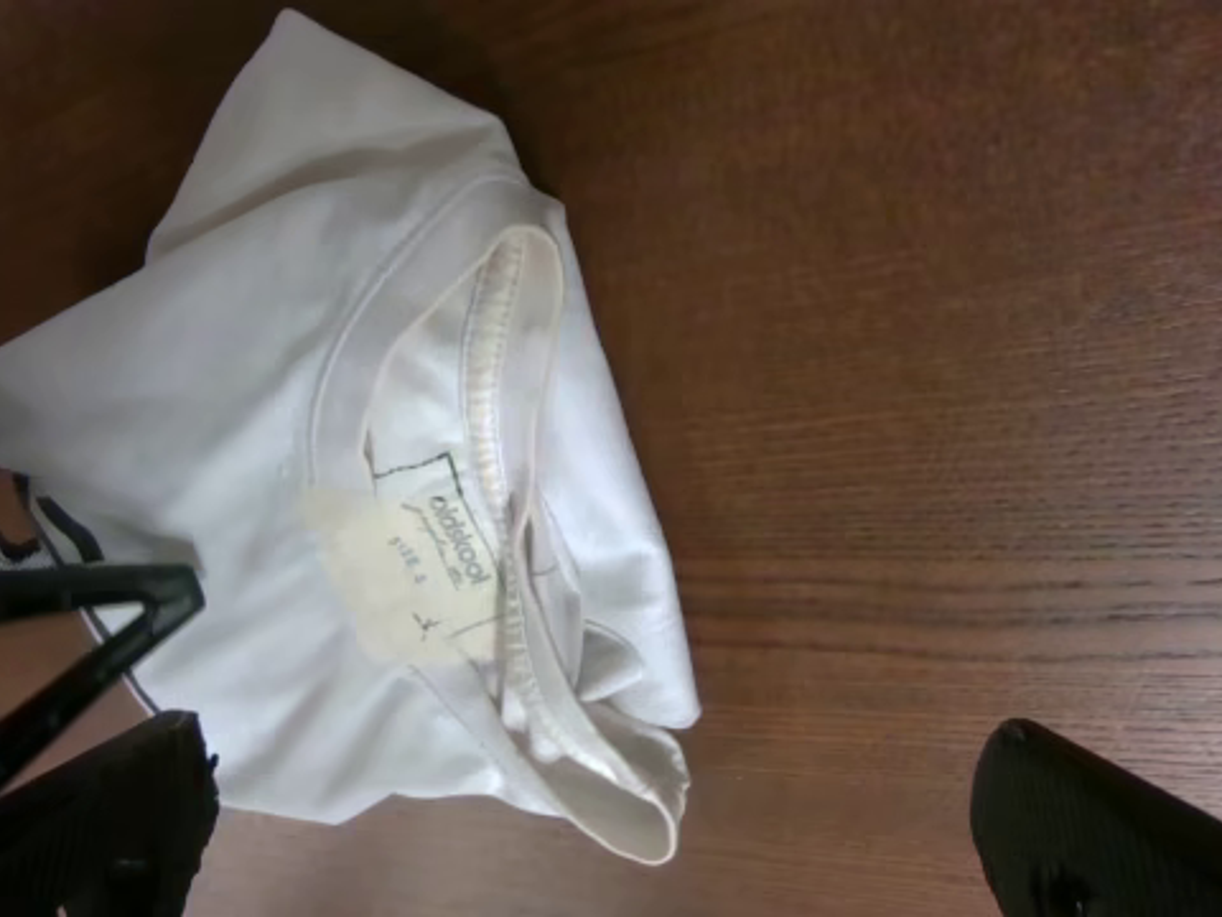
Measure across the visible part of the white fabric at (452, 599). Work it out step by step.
True size ~ 22.5 cm
Endpoints: (178, 192), (622, 851)
Apparent size = sqrt((622 - 178)**2 + (851 - 192)**2) = 795 px
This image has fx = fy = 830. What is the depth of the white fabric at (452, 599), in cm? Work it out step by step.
Depth = focal length * true size / apparent size = 830 * 22.5 / 795 = 23.5 cm
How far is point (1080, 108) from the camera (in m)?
0.179
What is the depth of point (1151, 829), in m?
0.067
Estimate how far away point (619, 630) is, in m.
0.232
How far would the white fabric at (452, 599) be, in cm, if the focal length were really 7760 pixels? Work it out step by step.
Depth = focal length * true size / apparent size = 7760 * 22.5 / 795 = 219.6 cm
